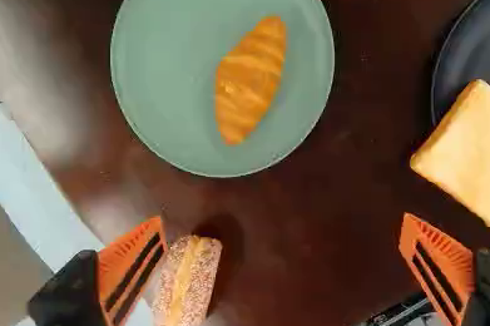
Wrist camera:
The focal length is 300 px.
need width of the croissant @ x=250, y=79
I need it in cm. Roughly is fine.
My estimate is 7 centimeters.
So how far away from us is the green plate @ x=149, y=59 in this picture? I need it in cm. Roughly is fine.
That's 34 centimeters.
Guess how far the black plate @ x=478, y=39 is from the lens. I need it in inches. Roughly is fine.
The black plate @ x=478, y=39 sits about 12 inches away.
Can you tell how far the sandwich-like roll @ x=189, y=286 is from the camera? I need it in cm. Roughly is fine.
Its depth is about 33 centimeters.
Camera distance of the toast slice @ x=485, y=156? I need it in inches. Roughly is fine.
It's about 12 inches away.
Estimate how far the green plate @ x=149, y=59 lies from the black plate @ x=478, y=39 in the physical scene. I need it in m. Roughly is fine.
Roughly 0.35 meters in a straight line.
